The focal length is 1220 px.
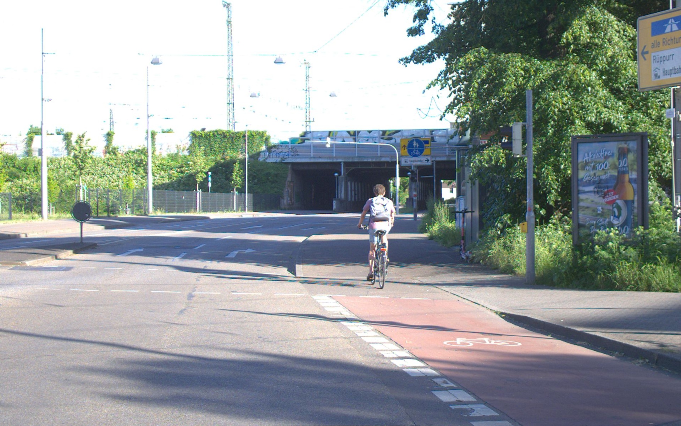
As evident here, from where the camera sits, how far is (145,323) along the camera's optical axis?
563 inches

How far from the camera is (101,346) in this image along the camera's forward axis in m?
12.0

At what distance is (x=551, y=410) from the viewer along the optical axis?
8715 millimetres

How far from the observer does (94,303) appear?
56.8ft

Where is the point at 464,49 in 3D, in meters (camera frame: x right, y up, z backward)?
(2.88, 3.60, -27.65)

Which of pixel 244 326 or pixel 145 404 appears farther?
pixel 244 326

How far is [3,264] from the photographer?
1037 inches

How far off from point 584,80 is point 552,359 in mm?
14972

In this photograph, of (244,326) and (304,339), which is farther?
(244,326)

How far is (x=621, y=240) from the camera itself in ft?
67.5

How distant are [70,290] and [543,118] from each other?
894 centimetres

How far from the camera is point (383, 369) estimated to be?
1107 centimetres

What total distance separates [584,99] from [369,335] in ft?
41.0

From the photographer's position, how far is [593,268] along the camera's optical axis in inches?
836

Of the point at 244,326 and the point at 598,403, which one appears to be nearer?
the point at 598,403

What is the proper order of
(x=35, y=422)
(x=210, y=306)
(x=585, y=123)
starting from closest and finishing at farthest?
(x=35, y=422), (x=210, y=306), (x=585, y=123)

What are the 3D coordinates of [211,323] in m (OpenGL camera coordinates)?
(-1.55, -1.39, -14.88)

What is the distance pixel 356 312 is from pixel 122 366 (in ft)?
21.5

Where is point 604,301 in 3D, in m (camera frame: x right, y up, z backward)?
(4.02, -1.39, -18.32)

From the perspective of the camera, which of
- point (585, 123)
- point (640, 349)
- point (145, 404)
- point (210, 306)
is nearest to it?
point (145, 404)

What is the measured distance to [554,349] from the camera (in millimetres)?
12682

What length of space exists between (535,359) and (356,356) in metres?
1.76

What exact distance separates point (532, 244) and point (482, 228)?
8.96m
